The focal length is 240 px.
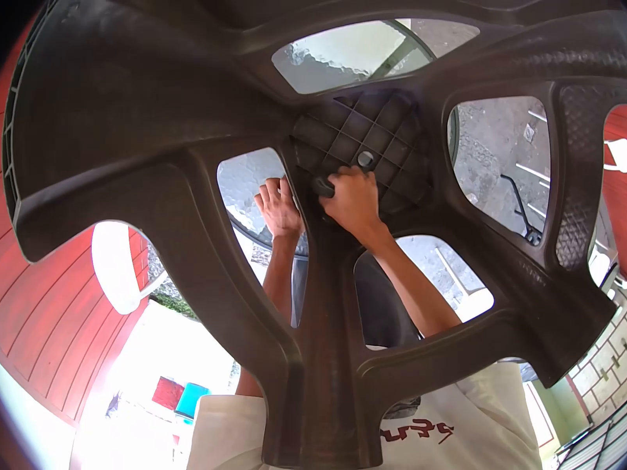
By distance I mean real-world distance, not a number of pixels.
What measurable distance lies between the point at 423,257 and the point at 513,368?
4.104ft

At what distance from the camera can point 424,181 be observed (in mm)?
474

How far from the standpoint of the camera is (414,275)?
1.177ft

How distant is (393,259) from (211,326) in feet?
0.945

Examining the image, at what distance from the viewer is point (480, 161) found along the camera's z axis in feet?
3.727

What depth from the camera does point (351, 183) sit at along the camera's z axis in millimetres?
380

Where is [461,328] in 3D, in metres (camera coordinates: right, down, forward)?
(0.189, 0.123, 0.251)

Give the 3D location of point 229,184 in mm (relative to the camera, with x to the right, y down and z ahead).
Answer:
(-183, -110, 495)

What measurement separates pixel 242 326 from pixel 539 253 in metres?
0.364

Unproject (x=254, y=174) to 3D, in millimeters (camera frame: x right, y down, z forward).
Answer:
(-123, -125, 478)

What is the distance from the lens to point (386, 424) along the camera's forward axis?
0.722 ft

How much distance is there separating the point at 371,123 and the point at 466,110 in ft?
3.411

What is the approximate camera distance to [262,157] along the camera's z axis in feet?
1.527

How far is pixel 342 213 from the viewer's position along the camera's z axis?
39.0 centimetres

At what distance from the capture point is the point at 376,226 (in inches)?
14.95

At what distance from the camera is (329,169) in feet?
1.574

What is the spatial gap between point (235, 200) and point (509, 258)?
52.8 cm
